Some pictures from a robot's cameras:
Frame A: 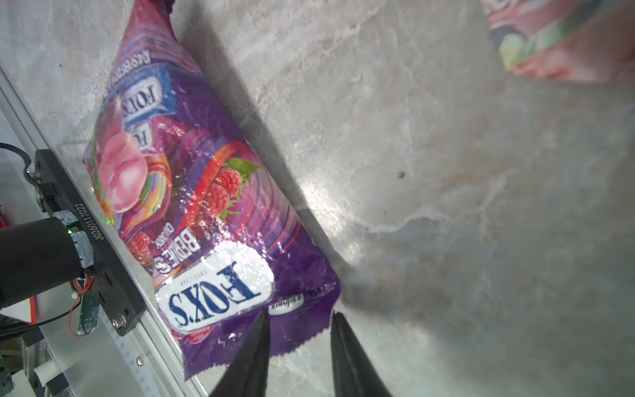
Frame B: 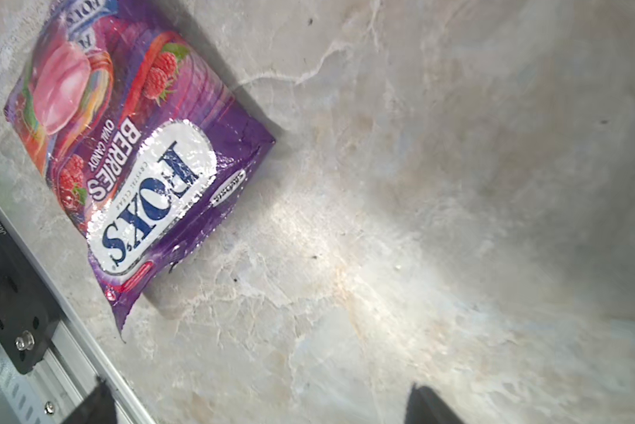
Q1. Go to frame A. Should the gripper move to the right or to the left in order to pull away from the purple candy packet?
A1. Right.

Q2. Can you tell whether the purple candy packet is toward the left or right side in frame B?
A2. Left.

